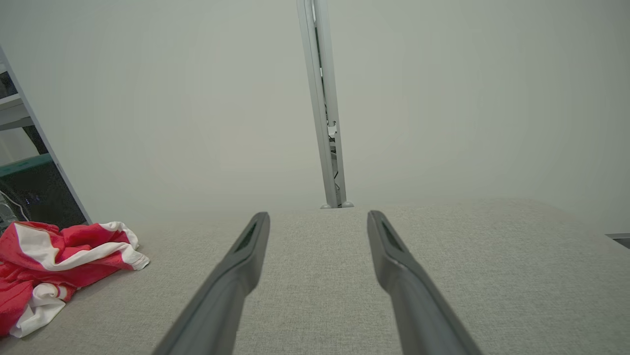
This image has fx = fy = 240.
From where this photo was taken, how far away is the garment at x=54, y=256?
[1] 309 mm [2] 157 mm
[1]
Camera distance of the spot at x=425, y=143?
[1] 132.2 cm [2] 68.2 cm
[2]
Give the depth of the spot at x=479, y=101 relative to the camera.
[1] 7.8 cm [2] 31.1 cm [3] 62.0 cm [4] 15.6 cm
[3]
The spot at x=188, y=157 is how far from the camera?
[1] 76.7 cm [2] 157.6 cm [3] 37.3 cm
[1]
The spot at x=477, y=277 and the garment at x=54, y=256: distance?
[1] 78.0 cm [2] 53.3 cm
[2]
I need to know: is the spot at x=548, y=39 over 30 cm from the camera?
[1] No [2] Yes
[2]
